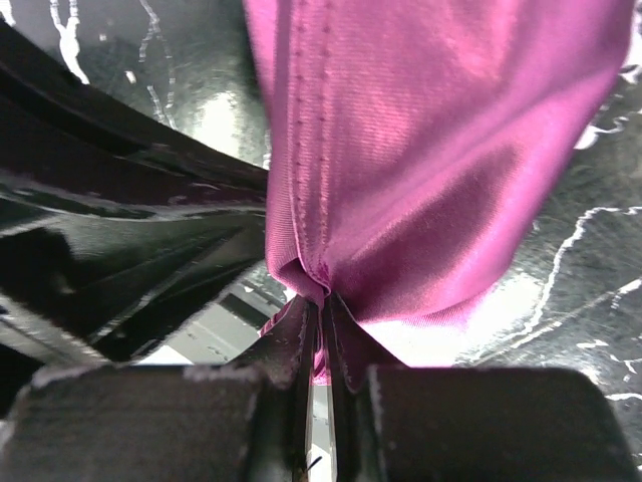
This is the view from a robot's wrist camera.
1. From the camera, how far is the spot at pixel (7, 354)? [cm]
9.6 cm
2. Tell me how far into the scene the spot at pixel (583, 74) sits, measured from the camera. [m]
0.081 m
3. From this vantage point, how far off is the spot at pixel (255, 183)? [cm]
11.4 cm
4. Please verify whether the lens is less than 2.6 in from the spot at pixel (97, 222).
no
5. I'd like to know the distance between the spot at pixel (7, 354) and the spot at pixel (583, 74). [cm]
14.7 cm
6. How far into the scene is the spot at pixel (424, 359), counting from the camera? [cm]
17.7 cm
